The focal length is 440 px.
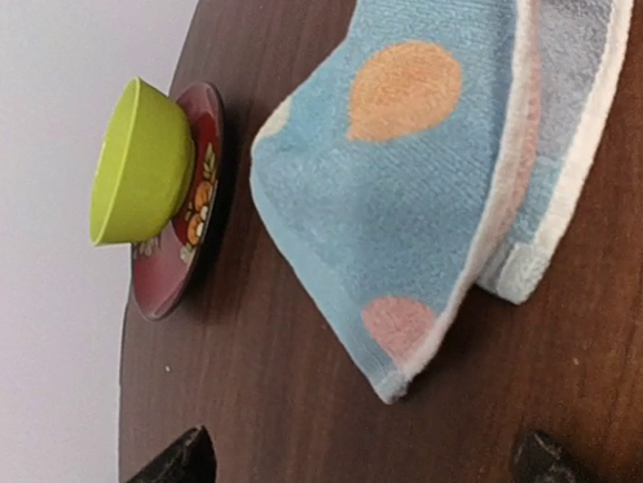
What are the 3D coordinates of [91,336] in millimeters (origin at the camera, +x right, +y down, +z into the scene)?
(-220, 89, 371)

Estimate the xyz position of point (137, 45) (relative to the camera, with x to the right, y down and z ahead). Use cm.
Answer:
(-18.4, -18.9, 37.5)

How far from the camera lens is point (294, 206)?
14.4 centimetres

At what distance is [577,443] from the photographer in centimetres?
8.2

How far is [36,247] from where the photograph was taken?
0.337m

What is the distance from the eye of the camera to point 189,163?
0.259m

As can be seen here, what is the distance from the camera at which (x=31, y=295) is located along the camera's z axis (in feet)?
1.100

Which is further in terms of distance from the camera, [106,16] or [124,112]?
[106,16]

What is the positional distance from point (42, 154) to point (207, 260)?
0.728 ft

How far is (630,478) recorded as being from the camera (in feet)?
0.229

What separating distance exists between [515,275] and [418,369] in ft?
0.125

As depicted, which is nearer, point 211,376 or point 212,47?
point 211,376

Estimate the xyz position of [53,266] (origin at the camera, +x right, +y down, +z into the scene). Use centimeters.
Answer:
(-24.4, 2.3, 34.7)

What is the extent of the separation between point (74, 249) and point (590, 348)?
0.399 meters

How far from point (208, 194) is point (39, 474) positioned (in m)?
0.351

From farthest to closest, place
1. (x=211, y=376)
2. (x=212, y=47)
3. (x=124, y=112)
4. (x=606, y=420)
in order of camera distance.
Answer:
(x=212, y=47), (x=124, y=112), (x=211, y=376), (x=606, y=420)

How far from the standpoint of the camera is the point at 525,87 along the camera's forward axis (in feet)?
0.296

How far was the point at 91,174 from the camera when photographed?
1.190 feet

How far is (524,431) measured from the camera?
9.3 centimetres

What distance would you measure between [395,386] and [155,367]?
238mm

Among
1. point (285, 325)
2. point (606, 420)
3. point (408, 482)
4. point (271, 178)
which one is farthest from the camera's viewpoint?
point (285, 325)

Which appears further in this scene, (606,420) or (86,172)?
(86,172)

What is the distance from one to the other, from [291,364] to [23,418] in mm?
337
